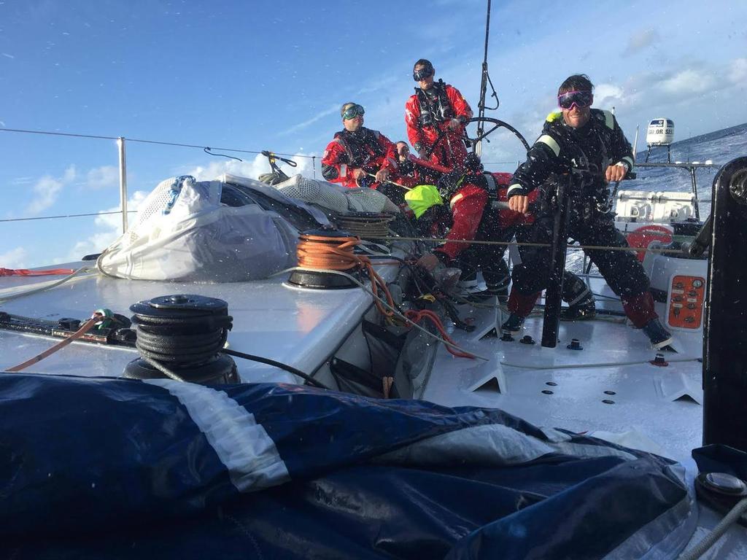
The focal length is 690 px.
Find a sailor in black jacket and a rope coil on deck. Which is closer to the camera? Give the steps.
Sailor in black jacket: at (589, 207), depth ≈ 418.3 cm
Rope coil on deck: at (340, 260), depth ≈ 335.4 cm
Comparison: 335.4 < 418.3
Answer: rope coil on deck
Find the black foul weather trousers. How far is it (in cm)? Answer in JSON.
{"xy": [585, 235], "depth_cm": 426.7}
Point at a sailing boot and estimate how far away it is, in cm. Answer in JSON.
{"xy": [577, 300], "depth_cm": 474.0}
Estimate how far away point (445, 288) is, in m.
4.389
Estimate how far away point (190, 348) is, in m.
2.130
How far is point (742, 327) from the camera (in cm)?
198.9
